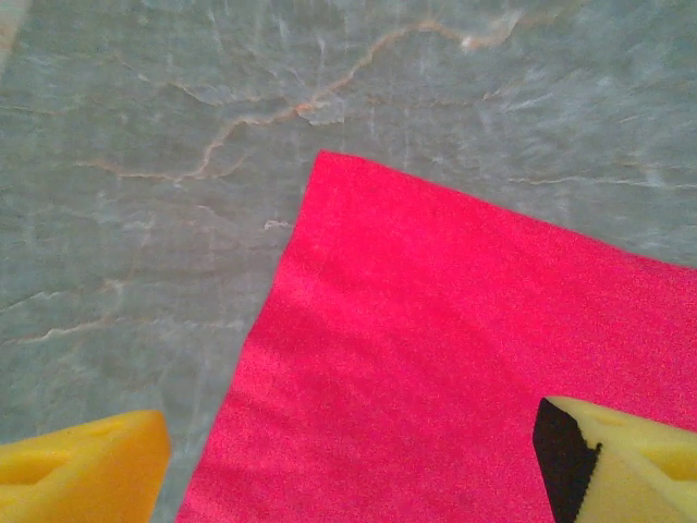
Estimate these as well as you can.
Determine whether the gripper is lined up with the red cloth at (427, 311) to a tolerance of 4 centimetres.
No

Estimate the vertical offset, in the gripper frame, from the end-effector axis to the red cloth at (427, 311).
Move 4 centimetres down.

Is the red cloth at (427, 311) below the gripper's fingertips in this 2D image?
No.

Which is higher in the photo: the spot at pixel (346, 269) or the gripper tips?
The spot at pixel (346, 269) is higher in the photo.

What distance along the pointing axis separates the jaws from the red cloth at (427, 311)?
Around 11 centimetres to go.

